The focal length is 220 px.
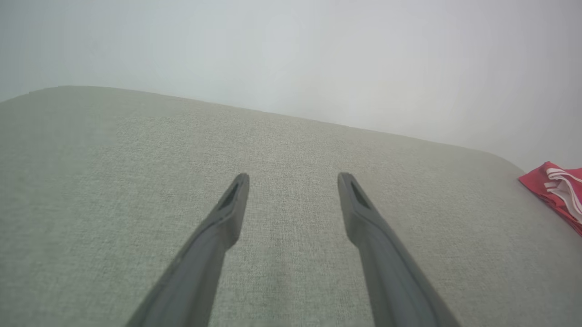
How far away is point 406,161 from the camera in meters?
0.355

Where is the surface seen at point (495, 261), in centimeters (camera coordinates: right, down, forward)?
(21.6, 9.4, 22.5)

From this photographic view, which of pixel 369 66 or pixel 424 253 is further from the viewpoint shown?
pixel 369 66

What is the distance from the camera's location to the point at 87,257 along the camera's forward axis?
5.61 inches

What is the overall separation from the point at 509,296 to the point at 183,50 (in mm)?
653

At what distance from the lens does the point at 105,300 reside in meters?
0.128

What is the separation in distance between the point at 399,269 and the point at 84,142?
301mm

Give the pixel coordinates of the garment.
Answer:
(557,188)

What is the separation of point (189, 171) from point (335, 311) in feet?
0.583

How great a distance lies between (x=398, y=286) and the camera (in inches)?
2.37

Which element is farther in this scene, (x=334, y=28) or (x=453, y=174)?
(x=334, y=28)

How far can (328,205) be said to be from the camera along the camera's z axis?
22.7 cm

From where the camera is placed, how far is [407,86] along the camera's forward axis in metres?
0.585

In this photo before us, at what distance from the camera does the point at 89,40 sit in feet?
1.434

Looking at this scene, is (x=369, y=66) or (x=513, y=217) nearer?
(x=513, y=217)

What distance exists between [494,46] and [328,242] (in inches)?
28.20

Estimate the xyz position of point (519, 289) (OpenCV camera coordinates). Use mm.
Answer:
(225, 116, 205)

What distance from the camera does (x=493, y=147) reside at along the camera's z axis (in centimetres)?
74.9
